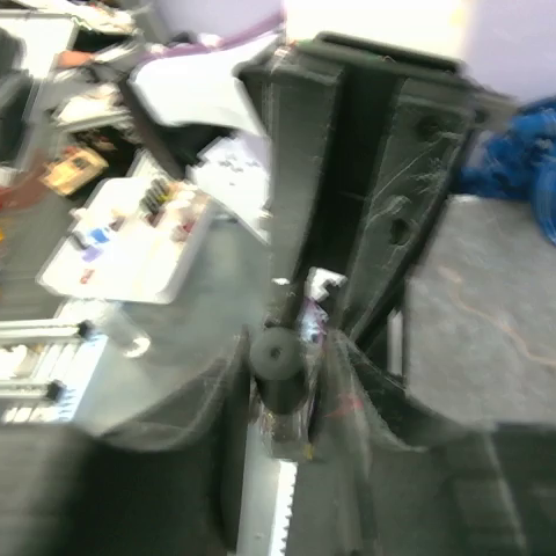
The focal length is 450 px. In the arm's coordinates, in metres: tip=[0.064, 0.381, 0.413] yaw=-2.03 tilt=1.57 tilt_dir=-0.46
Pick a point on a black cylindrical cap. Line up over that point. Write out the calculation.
Black cylindrical cap: pixel (277, 352)
Spot straight below the gripper: (401, 550)
Error right in the picture ≈ 0.003 m
Error up in the picture ≈ -0.018 m (measured in the arm's xy plane; from this camera angle, the point appears above the landing spot)
Picture right, in the arm's axes = (cos(yaw), sin(yaw)) = (cos(-2.03), sin(-2.03)) = (-0.443, -0.896)
Picture up, in the arm's axes = (-sin(yaw), cos(yaw)) = (0.896, -0.443)
Move = error right × picture right + error up × picture up = 0.003 × (-0.443, -0.896) + (-0.018) × (0.896, -0.443) = (-0.017, 0.005) m
New position = tip + move = (0.064, 0.381) + (-0.017, 0.005) = (0.047, 0.386) m
Distance to move = √((-0.017)² + 0.005²) = 0.018 m
Lined up already (within 0.02 m)? 0.018 < 0.02, so yes
